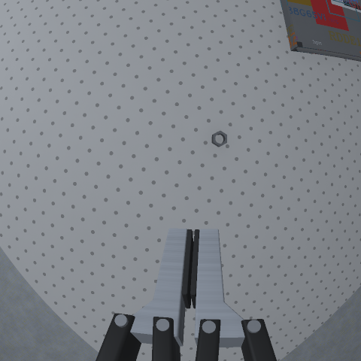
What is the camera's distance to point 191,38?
6.65 inches

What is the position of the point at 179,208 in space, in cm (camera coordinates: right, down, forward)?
(0.0, 1.9, 17.4)

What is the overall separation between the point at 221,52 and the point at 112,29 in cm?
8.5

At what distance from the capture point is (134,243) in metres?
0.173

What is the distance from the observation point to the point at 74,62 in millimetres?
163

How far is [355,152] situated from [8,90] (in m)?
0.290

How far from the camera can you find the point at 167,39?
6.60 inches

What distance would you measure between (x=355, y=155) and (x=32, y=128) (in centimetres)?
26.2

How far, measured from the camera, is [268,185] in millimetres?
179

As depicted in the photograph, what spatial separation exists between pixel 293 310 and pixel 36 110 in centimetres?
25.9

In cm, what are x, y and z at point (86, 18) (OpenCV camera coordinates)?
(-7.7, -12.1, 16.2)

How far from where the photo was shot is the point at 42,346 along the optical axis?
3.444ft

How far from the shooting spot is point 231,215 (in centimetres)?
17.7

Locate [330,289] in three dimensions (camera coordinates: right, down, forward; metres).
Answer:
(0.132, 0.100, 0.189)

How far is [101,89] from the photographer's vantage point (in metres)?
0.166

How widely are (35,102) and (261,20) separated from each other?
0.185 meters

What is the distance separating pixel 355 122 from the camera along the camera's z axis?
0.601ft
